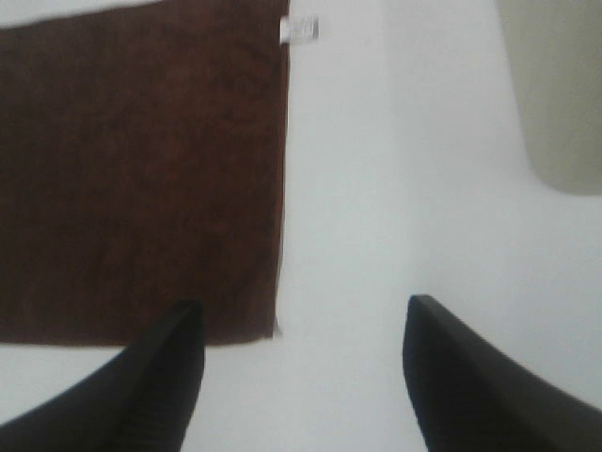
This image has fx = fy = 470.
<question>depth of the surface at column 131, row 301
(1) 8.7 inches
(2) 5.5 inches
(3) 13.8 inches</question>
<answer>(3) 13.8 inches</answer>
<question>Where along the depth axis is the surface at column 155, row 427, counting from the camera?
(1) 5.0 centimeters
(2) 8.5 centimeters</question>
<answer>(2) 8.5 centimeters</answer>
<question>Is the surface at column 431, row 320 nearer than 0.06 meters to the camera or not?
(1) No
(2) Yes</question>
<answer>(1) No</answer>
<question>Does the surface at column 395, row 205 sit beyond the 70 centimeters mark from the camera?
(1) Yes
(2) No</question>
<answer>(2) No</answer>
